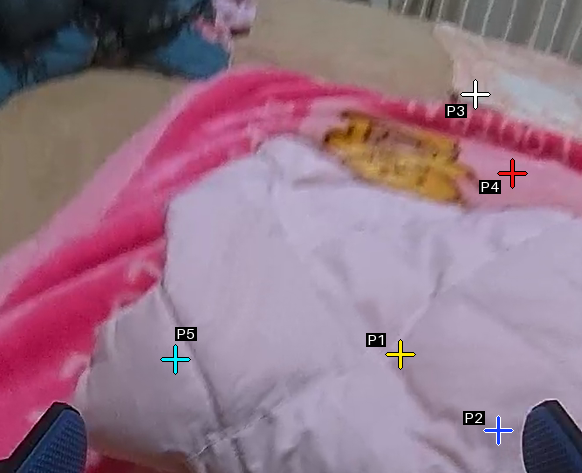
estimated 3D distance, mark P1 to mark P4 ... 536 millimetres
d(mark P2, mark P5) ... 132 millimetres
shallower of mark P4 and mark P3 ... mark P4
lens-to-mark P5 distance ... 187 millimetres
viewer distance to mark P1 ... 229 millimetres
